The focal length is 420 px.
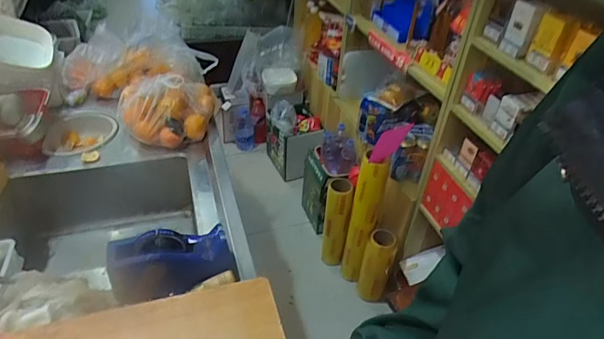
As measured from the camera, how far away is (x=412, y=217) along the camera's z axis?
1.399 m

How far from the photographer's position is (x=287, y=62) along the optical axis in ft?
6.135

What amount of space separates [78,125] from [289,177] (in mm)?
1052

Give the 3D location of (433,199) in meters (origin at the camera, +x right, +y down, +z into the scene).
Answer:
(0.405, 0.094, 1.298)

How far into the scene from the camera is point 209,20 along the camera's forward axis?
1.991 metres

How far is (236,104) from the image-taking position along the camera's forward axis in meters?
2.007

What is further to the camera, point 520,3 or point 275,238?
point 275,238

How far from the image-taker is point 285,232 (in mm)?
1775

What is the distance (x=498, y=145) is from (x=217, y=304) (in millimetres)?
823

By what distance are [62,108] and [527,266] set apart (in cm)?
116.9

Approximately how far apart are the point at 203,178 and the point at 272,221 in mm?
876

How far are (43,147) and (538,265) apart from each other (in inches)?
42.35

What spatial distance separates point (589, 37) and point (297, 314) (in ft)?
4.042

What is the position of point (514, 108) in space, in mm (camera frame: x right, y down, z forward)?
(506, -144, 1006)

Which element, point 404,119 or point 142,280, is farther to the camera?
point 404,119

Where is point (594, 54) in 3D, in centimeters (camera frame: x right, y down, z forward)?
(16.9, -6.6, 24.3)

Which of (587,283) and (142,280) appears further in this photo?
(142,280)

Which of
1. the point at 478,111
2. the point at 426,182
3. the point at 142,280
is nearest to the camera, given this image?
the point at 142,280

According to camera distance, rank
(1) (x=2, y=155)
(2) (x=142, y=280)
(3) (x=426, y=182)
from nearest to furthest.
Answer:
(2) (x=142, y=280) → (1) (x=2, y=155) → (3) (x=426, y=182)

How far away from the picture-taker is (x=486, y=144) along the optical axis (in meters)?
1.122

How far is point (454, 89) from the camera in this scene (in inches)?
48.86

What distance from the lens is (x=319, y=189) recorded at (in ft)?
5.609

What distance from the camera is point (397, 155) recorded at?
4.462ft
